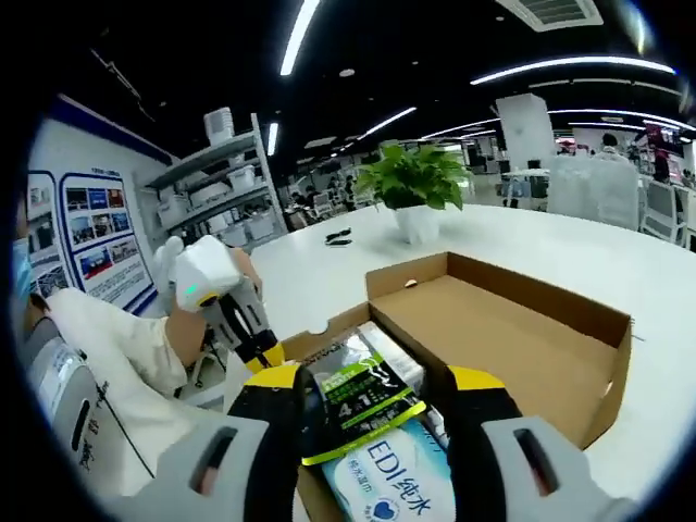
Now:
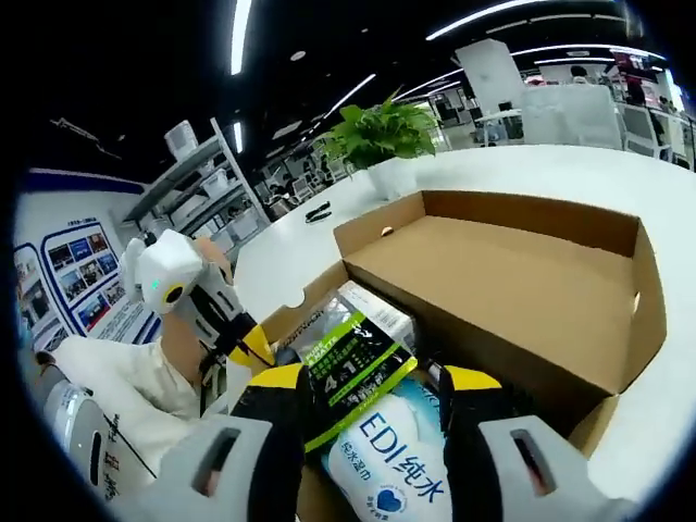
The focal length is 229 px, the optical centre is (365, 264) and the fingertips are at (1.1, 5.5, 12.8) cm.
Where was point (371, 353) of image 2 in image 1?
[385, 392]
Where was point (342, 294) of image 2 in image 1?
[362, 332]
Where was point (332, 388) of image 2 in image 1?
[346, 414]
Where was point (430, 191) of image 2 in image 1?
[455, 254]
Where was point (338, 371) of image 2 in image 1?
[354, 401]
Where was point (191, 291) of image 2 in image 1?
[221, 298]
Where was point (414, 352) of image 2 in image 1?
[420, 395]
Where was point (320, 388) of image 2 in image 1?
[334, 412]
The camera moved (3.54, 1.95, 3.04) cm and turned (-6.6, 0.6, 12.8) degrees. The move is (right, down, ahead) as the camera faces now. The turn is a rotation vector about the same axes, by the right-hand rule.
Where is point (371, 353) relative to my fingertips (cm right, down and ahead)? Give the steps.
Same point in image 1: (385, 392)
Lens distortion: too large to triangulate
Depth by eye ≈ 17.1 cm
Right of the camera ≈ 0.4 cm
Down from the camera ≈ 7.0 cm
From the fingertips = (right, down, depth) - fingertips = (0.4, 7.0, 17.1) - (1.1, 5.5, 12.8) = (-0.7, 1.5, 4.3) cm
Between the fingers? no
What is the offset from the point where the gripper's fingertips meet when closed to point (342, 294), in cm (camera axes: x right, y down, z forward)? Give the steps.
Same point in image 1: (362, 332)
Lens distortion: small
Corrected for the turn = (362, 332) rotated by (6.6, -0.6, -12.8) degrees = (372, 304)
Shift in x = 372 - 342 = 30 px
Pixels from centre = 372 - 365 = 7 px
Depth = (focal length * move right - pixels from centre * move ahead) / shift = (229 * 3.54 - 7 * 3.04) / 30 = (810.66 - 21.28) / 30 = 789.38 / 30 = 26.3 cm
Right of the camera ≈ -2.8 cm
Down from the camera ≈ 3.4 cm
From the fingertips = (right, down, depth) - fingertips = (-2.8, 3.4, 26.3) - (1.1, 5.5, 12.8) = (-3.9, -2.1, 13.5) cm
Between the fingers? no
